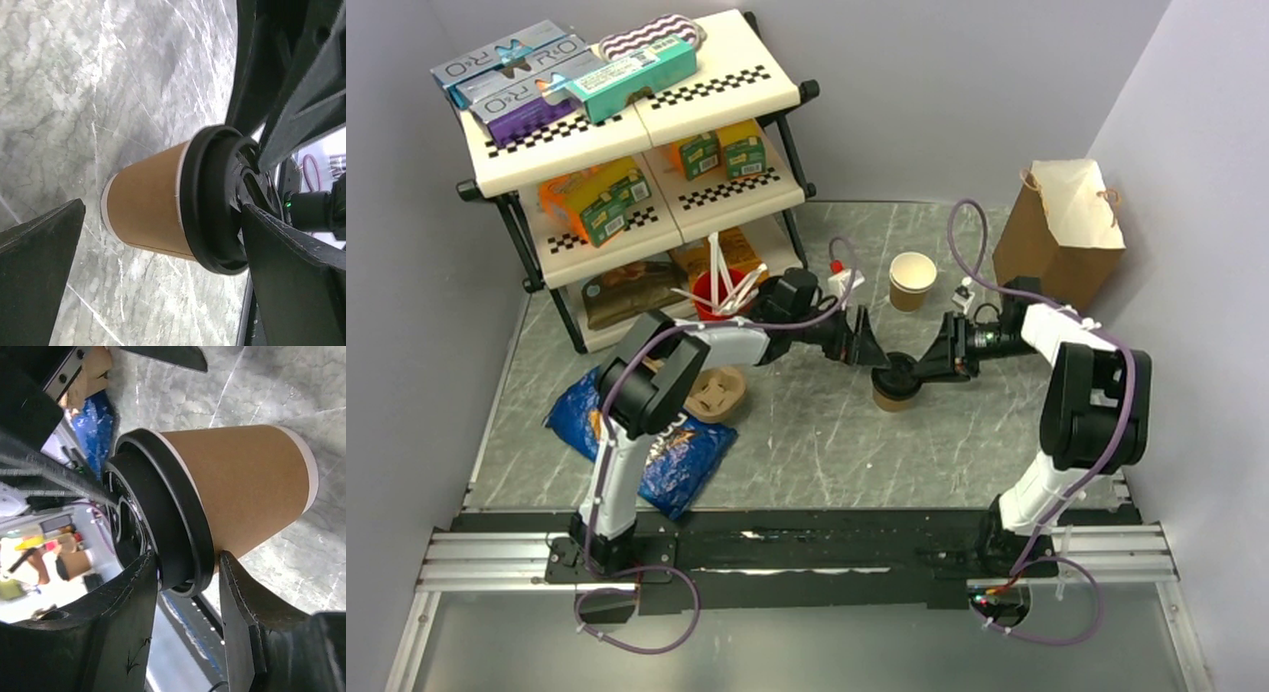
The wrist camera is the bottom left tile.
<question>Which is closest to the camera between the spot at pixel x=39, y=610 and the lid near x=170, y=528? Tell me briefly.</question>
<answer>Looks like the lid near x=170, y=528.</answer>
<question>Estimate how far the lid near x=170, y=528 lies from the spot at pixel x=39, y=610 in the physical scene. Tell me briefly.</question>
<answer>Somewhere around 304.9 centimeters.</answer>
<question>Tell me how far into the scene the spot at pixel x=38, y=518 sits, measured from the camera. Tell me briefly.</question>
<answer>Somewhere near 104.3 centimeters.</answer>
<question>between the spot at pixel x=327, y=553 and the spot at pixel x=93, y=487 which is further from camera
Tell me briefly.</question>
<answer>the spot at pixel x=327, y=553</answer>
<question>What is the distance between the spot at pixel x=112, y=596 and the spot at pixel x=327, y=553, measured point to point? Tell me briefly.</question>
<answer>I get 15.0 centimeters.</answer>
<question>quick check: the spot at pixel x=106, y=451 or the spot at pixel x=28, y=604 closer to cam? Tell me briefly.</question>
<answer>The spot at pixel x=106, y=451 is the nearer one.</answer>
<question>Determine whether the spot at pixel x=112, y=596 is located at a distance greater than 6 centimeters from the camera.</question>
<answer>yes</answer>
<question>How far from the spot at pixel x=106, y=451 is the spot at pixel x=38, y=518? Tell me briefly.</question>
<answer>That's roughly 64.3 centimeters.</answer>
